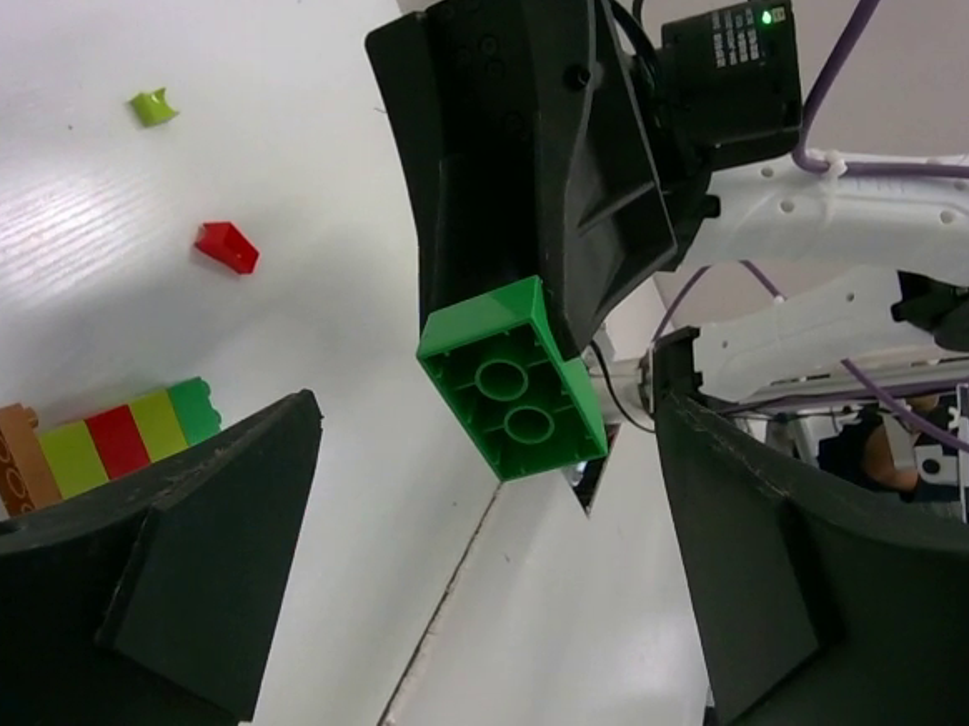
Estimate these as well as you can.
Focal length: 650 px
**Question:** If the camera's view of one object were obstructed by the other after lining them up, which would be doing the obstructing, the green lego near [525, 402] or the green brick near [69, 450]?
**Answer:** the green lego

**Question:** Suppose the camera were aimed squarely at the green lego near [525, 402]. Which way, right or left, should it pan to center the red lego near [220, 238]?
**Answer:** left

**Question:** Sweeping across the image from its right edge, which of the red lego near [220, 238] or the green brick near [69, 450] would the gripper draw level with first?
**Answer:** the red lego

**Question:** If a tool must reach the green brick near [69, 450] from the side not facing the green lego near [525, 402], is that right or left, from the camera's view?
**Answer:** left

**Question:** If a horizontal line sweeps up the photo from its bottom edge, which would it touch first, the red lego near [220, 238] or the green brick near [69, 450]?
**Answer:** the green brick

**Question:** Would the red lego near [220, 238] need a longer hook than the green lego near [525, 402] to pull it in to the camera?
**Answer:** yes

